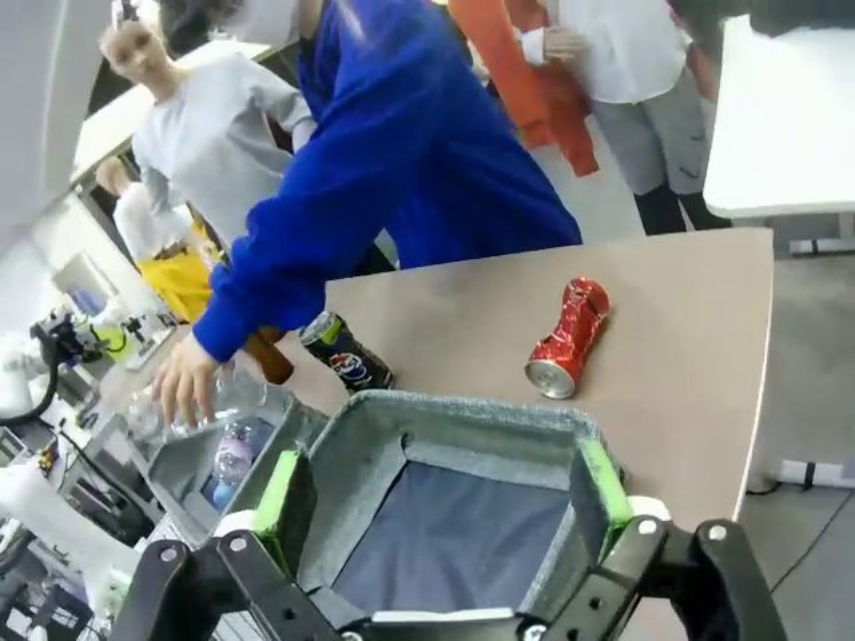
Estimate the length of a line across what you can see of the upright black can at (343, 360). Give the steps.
True size ≈ 4.9 cm
Endpoints: (333, 370), (361, 344)
Apparent size = √((361 - 333)² + (370 - 344)²) = 38 px
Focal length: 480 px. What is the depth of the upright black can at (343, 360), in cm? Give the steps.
Depth = focal length · true size / apparent size = 480 · 4.9 / 38 = 61.9 cm
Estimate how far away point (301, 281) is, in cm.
56.5
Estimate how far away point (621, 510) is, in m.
0.099
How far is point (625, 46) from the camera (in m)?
1.003
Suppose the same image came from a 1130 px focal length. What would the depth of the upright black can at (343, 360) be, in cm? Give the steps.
Depth = focal length · true size / apparent size = 1130 · 4.9 / 38 = 145.7 cm
